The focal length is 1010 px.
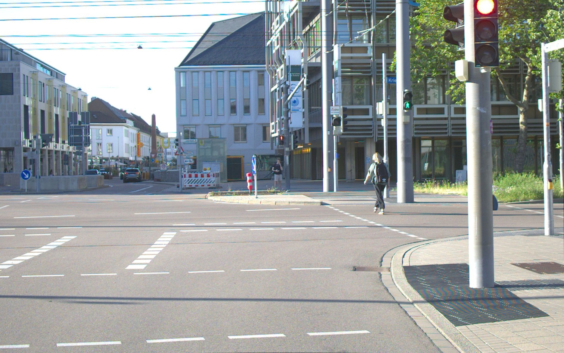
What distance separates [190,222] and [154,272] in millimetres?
9905

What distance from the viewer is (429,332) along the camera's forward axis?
28.8 ft

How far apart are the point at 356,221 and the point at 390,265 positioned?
9082 mm

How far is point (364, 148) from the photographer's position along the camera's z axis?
2940 inches

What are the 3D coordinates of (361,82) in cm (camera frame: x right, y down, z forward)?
(540, -592, 6676)

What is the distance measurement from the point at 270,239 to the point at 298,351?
412 inches

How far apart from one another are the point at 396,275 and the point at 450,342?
4741mm

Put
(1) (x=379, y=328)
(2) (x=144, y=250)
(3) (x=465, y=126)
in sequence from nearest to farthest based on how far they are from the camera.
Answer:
(1) (x=379, y=328)
(2) (x=144, y=250)
(3) (x=465, y=126)

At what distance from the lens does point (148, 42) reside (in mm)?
36880

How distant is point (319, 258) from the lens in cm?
1491

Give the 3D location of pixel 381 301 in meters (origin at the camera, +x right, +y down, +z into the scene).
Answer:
(1.08, 1.36, 10.78)

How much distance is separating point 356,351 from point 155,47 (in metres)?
30.1

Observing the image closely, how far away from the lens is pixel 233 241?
728 inches

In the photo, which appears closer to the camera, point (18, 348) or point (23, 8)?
point (18, 348)

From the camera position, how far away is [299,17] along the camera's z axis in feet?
233

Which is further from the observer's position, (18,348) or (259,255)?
(259,255)

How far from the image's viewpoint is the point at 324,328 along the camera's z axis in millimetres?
9043

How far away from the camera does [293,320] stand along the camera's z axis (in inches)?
371

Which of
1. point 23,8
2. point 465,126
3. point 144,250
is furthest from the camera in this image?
point 465,126

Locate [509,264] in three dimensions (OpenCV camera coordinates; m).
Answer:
(3.18, 1.25, 13.97)

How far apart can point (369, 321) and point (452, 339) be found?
112 cm

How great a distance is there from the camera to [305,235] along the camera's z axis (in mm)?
19330

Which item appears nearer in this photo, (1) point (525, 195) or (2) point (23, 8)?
(1) point (525, 195)
